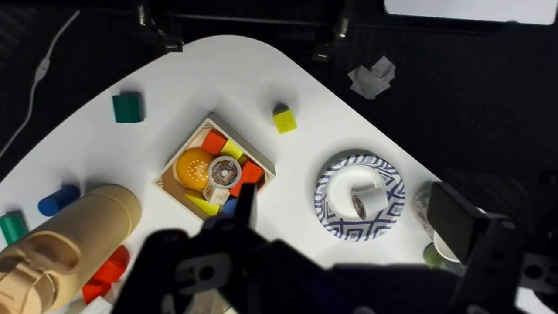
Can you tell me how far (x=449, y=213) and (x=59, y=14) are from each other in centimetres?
137.9

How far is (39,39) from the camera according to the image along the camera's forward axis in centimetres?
112.0

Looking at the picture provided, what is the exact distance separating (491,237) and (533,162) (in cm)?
168.9

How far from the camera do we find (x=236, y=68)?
49.9 centimetres

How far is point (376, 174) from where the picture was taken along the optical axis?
54.9 cm

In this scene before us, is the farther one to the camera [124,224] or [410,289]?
[124,224]

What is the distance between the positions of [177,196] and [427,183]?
1.400ft

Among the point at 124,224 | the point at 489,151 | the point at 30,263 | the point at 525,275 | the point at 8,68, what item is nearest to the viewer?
the point at 525,275

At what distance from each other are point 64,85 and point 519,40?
1.776 m

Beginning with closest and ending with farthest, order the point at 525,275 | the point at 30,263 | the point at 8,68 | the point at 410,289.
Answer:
the point at 410,289 < the point at 525,275 < the point at 30,263 < the point at 8,68

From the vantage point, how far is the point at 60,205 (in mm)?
482

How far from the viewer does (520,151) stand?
1.409 metres

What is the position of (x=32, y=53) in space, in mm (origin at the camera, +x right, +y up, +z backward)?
(-881, 369, -1130)

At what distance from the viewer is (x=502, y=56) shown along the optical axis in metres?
1.316

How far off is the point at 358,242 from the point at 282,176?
19.2 centimetres

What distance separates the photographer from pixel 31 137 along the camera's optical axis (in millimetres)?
1203

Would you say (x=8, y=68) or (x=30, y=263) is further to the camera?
(x=8, y=68)

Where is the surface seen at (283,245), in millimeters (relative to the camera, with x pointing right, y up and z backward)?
(1, -26, -97)

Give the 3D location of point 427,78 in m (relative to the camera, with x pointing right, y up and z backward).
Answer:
(0.604, 0.330, -1.322)

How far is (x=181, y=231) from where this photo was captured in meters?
0.112

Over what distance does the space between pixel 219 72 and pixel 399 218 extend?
40.5 centimetres

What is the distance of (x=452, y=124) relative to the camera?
1374 mm
